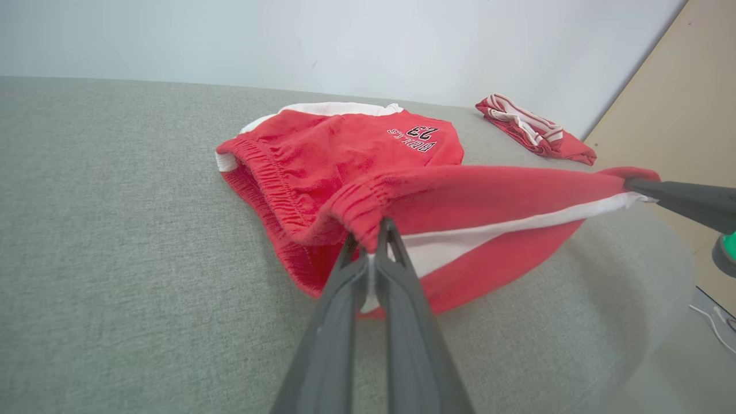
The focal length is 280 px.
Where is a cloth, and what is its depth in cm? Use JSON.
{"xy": [543, 137], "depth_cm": 45.8}
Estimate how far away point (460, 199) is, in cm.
13.9
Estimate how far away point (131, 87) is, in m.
0.291
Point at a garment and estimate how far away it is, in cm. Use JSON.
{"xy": [328, 168], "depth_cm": 22.9}
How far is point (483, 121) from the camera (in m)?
0.522
